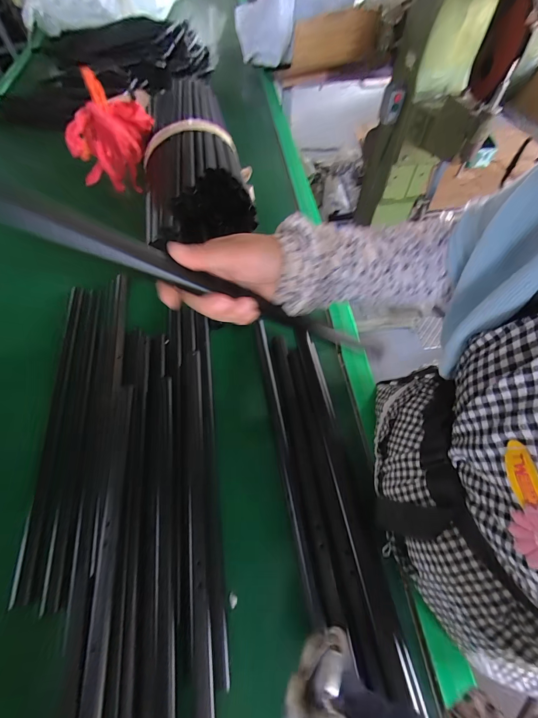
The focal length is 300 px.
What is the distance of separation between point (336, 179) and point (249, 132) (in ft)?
2.605

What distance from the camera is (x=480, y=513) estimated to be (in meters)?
0.244

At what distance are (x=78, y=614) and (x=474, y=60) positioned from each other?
4.655 feet

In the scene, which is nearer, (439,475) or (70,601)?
(439,475)

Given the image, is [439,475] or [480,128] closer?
[439,475]

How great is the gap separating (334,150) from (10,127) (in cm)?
201.9

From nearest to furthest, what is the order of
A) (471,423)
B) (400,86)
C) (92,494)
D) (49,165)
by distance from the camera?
(471,423)
(92,494)
(400,86)
(49,165)

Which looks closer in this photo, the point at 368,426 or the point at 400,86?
the point at 368,426

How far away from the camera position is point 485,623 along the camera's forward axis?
0.276 m

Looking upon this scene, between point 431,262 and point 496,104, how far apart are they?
0.703 m

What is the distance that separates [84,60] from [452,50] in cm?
138.7

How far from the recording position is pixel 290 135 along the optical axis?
115.0cm

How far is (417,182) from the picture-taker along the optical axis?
3.570ft

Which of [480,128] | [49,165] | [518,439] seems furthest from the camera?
[49,165]

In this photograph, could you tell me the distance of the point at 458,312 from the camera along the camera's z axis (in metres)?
0.281

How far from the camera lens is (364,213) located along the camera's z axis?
1.149 m

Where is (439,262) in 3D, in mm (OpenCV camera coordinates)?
(176, -100, 312)

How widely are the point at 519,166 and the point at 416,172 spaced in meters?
1.335

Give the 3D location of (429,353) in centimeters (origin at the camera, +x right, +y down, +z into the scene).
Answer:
(24.2, -0.9, 45.4)

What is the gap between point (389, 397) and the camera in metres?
0.429

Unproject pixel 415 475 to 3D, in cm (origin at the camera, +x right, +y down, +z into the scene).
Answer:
(15.6, 12.4, 32.2)

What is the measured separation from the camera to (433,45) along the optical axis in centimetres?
75.0

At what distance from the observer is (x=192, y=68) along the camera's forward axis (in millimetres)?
1179
